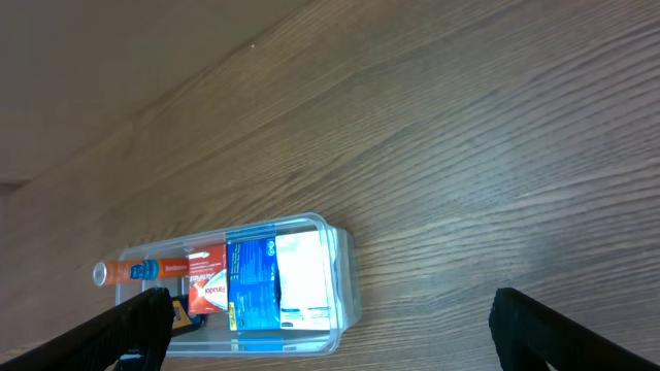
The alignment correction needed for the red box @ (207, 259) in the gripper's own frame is 16.8cm left and 21.7cm down.
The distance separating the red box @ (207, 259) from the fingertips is 41.1cm.
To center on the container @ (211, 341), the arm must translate left.
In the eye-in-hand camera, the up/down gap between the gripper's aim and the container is 28.1cm down.
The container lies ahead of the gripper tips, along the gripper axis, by 22.4cm.
